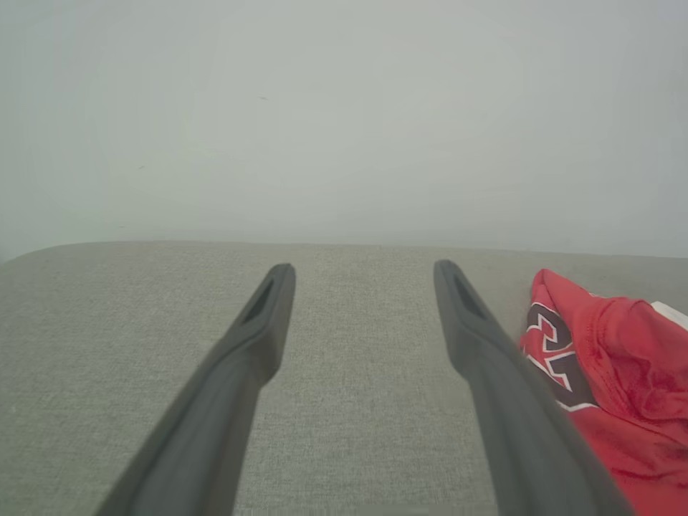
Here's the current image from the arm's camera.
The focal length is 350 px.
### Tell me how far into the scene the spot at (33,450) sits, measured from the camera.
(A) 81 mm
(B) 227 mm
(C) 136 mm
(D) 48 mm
(B)

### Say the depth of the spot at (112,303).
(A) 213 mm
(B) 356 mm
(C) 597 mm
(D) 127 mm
(B)

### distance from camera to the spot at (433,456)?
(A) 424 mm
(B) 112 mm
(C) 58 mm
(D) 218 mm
(D)

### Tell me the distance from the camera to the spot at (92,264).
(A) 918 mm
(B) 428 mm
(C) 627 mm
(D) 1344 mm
(B)

